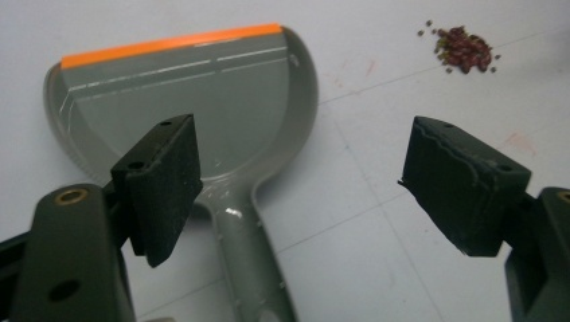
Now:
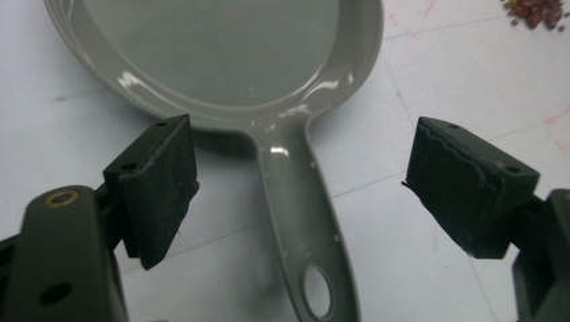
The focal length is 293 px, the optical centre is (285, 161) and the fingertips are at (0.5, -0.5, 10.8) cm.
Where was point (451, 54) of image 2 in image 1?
[393, 105]
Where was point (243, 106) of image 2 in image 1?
[208, 176]
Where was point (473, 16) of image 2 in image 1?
[411, 70]
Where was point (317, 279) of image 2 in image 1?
out of view
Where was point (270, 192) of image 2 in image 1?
[225, 251]
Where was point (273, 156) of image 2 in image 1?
[230, 217]
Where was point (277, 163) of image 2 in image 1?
[233, 223]
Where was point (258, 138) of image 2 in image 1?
[213, 206]
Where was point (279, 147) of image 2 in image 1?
[234, 209]
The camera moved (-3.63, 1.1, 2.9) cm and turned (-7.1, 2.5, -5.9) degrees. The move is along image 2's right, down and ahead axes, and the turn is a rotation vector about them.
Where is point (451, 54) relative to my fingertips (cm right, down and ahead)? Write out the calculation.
Match in image 1: (393, 105)
Lens distortion: small
Corrected for the turn = (393, 105) rotated by (7.1, -2.5, 5.9) degrees = (389, 79)
Shift in x = 389 - 451 = -62 px
Pixels from centre = 389 - 285 = 104 px
Depth = (focal length × move right - pixels from centre × move ahead) / shift = (293 × (-3.63) - 104 × 2.9) / (-62) = (-1063.59 - 301.6) / (-62) = -1365.19 / (-62) = 22.0 cm
Right of the camera = (x - centre x) × depth / focal length = (451 - 285) × 22.0 / 293 = 12.5 cm
Down from the camera = (y - centre y) × depth / focal length = (54 - 161) × 22.0 / 293 = -8.0 cm
From the fingertips = (right, down, depth) - fingertips = (12.5, -8.0, 22.0) - (0.5, -0.5, 10.8) = (12.0, -7.5, 11.2) cm
Between the fingers? no
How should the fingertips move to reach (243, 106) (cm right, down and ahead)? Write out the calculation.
Match in image 1: (208, 176)
Lens distortion: small
Corrected for the turn = (208, 176) rotated by (7.1, -2.5, 5.9) degrees = (195, 131)
Shift in x = 195 - 243 = -48 px
Pixels from centre = 195 - 285 = -90 px
Depth = (focal length × move right - pixels from centre × move ahead) / shift = (293 × (-3.63) - (-90) × 2.9) / (-48) = (-1063.59 - (-261)) / (-48) = -802.59 / (-48) = 16.7 cm
Right of the camera = (x - centre x) × depth / focal length = (243 - 285) × 16.7 / 293 = -2.4 cm
Down from the camera = (y - centre y) × depth / focal length = (106 - 161) × 16.7 / 293 = -3.1 cm
From the fingertips = (right, down, depth) - fingertips = (-2.4, -3.1, 16.7) - (0.5, -0.5, 10.8) = (-2.9, -2.6, 5.9) cm
Between the fingers? no
